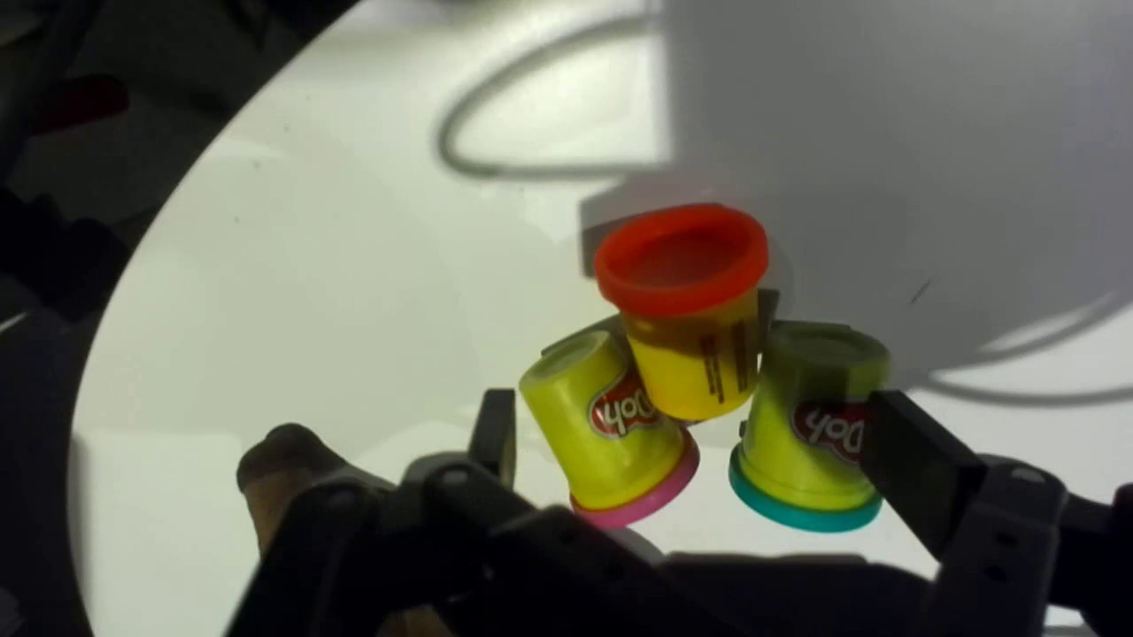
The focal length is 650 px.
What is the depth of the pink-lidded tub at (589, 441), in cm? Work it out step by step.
Physical span ≈ 6.9 cm
Opposite edges: (549, 346), (657, 508)
Apparent span = √((657 − 549)² + (508 − 346)²) = 195 px
Depth = focal length × physical span / apparent span = 650 × 6.9 / 195 = 23.0 cm
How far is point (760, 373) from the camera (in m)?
0.212
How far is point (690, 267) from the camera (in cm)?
19.2
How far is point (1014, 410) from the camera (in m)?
0.233
